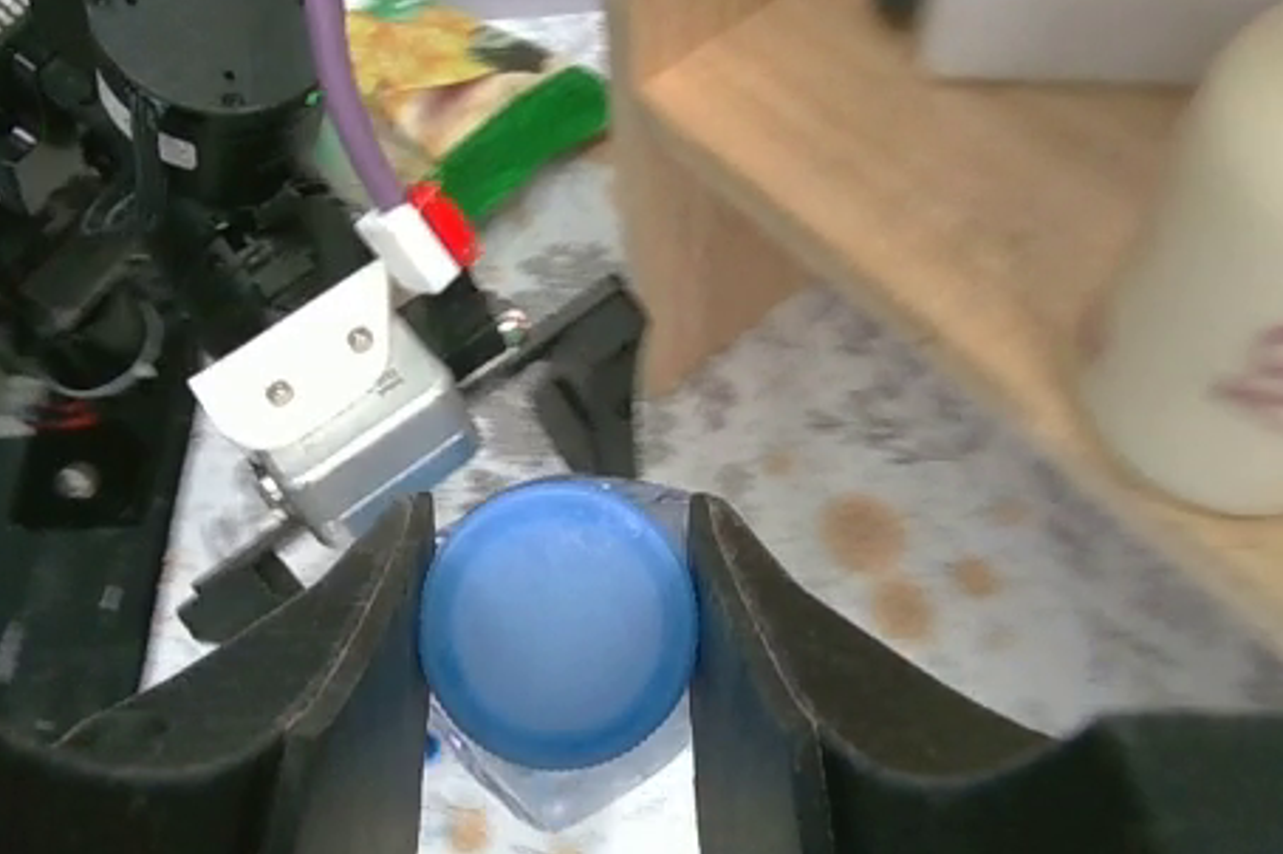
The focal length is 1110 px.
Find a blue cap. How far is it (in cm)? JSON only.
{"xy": [560, 620], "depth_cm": 12.1}
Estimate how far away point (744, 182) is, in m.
0.364
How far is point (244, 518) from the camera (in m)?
0.555
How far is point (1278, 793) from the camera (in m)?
0.033
